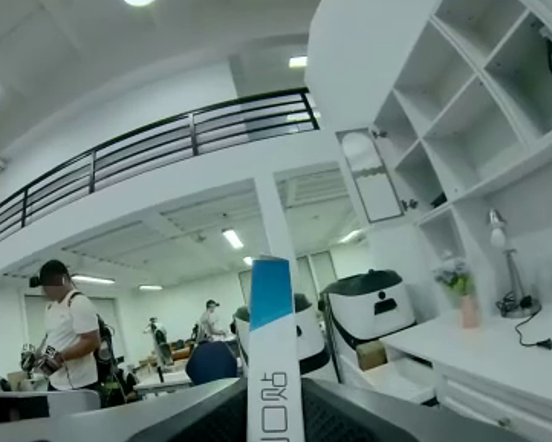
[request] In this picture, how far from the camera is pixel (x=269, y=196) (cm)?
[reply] around 239.4 centimetres
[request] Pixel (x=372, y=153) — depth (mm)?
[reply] around 1224 millimetres
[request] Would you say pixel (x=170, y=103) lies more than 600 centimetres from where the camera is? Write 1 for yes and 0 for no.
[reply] 0
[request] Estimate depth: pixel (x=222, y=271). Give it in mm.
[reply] around 5411 millimetres
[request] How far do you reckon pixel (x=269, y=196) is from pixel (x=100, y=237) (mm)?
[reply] around 2719 millimetres
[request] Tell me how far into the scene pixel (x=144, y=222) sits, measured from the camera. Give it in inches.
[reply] around 114.7 inches
